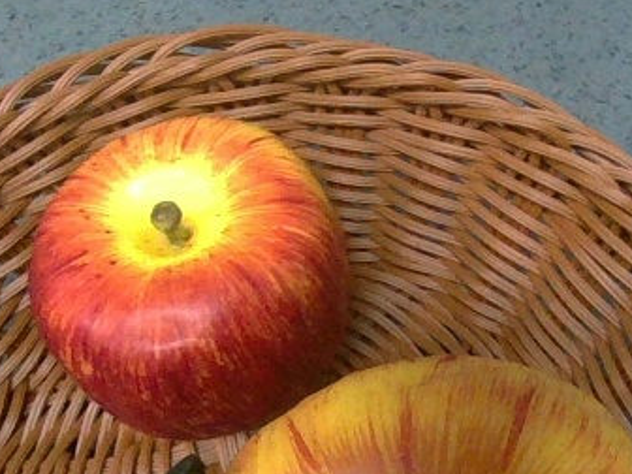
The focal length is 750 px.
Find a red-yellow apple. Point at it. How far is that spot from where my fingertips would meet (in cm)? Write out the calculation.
Where the fingertips would meet: pixel (429, 465), depth ≈ 10.2 cm
Red-yellow apple: pixel (190, 256), depth ≈ 15.3 cm
Forward = object depth − fingertip depth = 15.3 − 10.2 = 5.1 cm
Right of the fingertips ≈ -4.4 cm
Down from the fingertips ≈ -3.2 cm
Straight-line distance = √(forward² + right² + down²) = √(5.1² + (-4.4)² + (-3.2)²) = 7.5 cm
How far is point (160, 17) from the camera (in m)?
0.29
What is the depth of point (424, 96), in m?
0.19
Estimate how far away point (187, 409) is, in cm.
15.8
